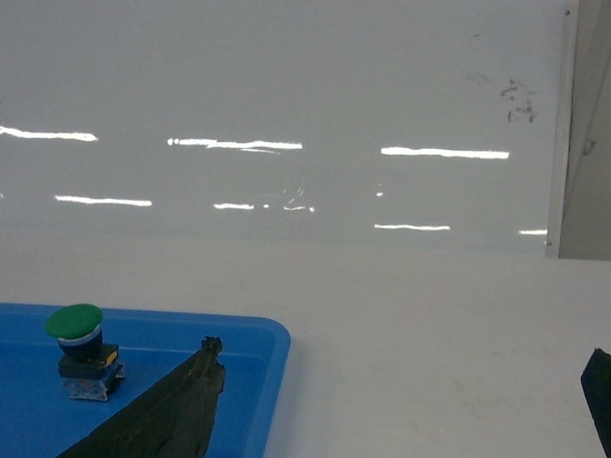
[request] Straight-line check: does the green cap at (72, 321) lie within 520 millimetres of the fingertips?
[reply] Yes.
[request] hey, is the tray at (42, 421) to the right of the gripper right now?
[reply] No.
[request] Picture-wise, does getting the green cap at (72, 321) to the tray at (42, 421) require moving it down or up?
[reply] Down.
